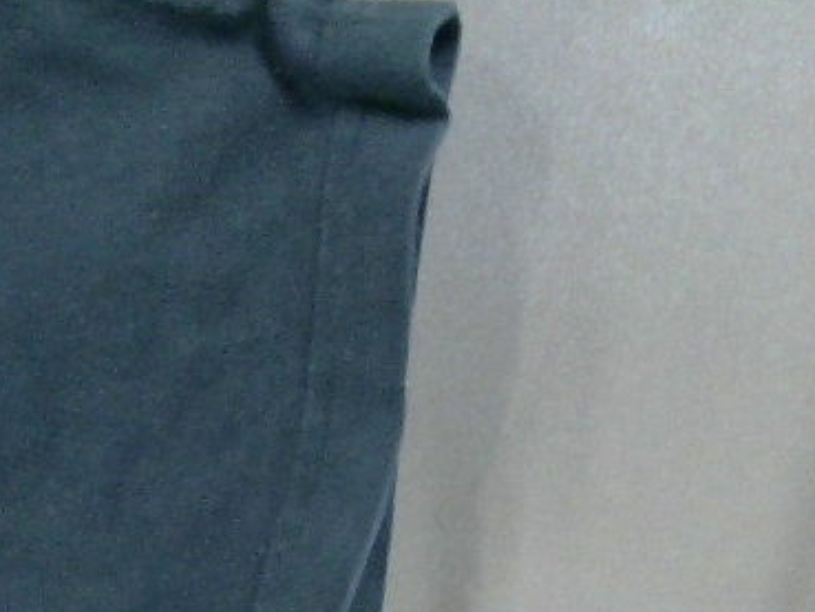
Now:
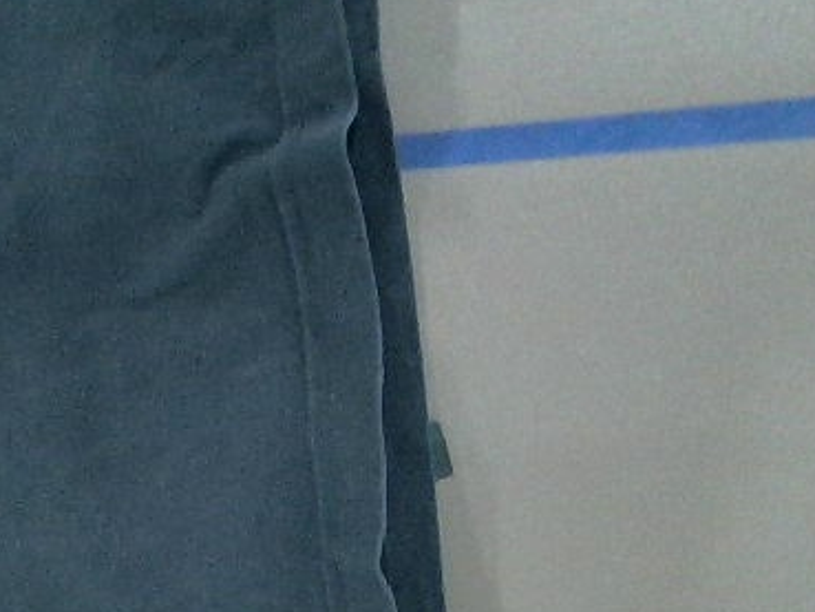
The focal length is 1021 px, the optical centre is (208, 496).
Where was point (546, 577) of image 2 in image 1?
out of view
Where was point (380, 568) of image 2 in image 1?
out of view
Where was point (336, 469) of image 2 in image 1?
out of view
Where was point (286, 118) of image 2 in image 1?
out of view
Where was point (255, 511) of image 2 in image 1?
out of view
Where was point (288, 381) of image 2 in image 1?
out of view
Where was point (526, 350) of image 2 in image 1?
out of view
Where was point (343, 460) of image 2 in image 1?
out of view
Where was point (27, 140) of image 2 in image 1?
out of view
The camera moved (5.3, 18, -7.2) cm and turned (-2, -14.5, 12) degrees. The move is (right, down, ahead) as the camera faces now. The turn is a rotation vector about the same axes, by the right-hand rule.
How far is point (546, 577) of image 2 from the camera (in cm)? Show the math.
In image 1: out of view, so can't triangulate
Depth by eye ≈ 28.3 cm
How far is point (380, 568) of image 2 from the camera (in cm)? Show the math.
In image 1: out of view, so can't triangulate
Depth by eye ≈ 29.2 cm
